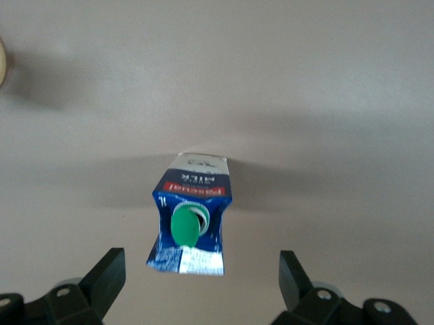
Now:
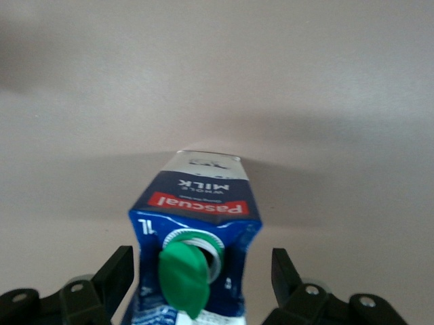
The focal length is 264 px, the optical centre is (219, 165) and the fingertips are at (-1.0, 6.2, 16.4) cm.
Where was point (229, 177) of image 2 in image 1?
[216, 173]
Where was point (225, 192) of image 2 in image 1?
[212, 182]
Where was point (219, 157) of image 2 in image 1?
[210, 158]
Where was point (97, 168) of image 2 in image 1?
[116, 168]
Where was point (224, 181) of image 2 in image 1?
[211, 175]
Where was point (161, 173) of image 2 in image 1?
[168, 170]
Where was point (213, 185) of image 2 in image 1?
[204, 178]
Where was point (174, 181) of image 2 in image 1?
[178, 175]
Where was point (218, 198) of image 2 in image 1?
[207, 186]
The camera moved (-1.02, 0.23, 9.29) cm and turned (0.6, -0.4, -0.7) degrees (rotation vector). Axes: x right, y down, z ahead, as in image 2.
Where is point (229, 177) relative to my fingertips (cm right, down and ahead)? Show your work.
Same point in image 1: (216, 173)
Lens distortion: small
Without the rotation = (216, 173) rotated by (-0.6, 0.4, 0.7) degrees = (218, 176)
Parallax in x = 218 - 229 = -11 px
Pixels from centre = 218 - 219 = -1 px
Depth = (focal length * move right - pixels from centre * move ahead) / parallax = (264 * (-1.02) - (-1) * 9.29) / (-11) = (-269.28 - (-9.29)) / (-11) = -259.99 / (-11) = 23.6 cm
Right of the camera = (x - centre x) * depth / focal length = (229 - 219) * 23.6 / 264 = 0.9 cm
Down from the camera = (y - centre y) * depth / focal length = (177 - 165) * 23.6 / 264 = 1.1 cm
From the fingertips = (right, down, depth) - fingertips = (0.9, 1.1, 23.6) - (-1.0, 6.2, 16.4) = (1.9, -5.1, 7.2) cm
Between the fingers? no
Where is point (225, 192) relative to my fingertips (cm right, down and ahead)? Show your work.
Same point in image 1: (212, 182)
Lens distortion: small, but the shift is too small to rely on once the turn is undone
Depth ~ 18.7 cm
Right of the camera = (x - centre x) * depth / focal length = (225 - 219) * 18.7 / 264 = 0.4 cm
Down from the camera = (y - centre y) * depth / focal length = (192 - 165) * 18.7 / 264 = 1.9 cm
From the fingertips = (right, down, depth) - fingertips = (0.4, 1.9, 18.7) - (-1.0, 6.2, 16.4) = (1.4, -4.3, 2.3) cm
Between the fingers? no
